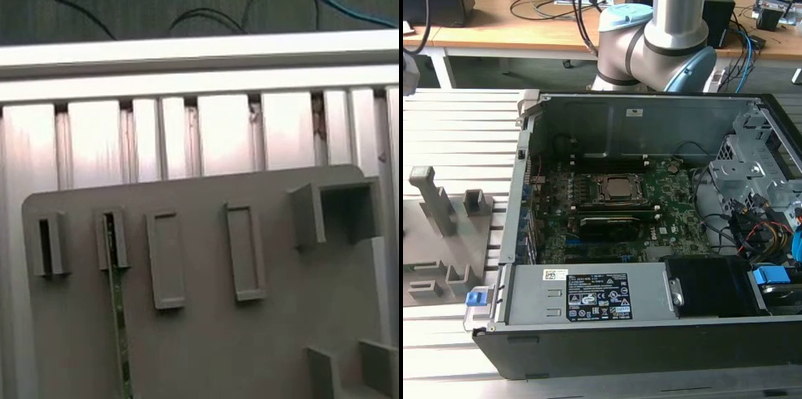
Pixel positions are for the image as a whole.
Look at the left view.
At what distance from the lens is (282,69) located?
348mm

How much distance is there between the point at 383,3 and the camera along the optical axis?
4.227ft

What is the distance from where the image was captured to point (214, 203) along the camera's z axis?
325 millimetres

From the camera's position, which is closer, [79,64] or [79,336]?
[79,336]

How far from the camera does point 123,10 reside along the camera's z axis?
1.212m

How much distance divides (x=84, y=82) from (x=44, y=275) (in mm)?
120

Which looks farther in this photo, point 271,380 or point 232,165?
point 232,165

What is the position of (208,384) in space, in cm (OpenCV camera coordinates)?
(0.6, 10.9, 31.1)

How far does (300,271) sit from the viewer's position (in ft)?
1.066

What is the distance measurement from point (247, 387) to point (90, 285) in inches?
4.36

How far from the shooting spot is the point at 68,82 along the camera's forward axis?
334 millimetres

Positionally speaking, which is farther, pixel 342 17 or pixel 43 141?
pixel 342 17

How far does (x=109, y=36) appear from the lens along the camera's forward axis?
1.200 metres

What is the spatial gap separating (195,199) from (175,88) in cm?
7.1

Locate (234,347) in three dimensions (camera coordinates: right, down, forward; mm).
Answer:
(21, 88, 315)

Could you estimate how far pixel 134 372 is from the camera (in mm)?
308

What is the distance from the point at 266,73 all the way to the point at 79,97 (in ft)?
0.381
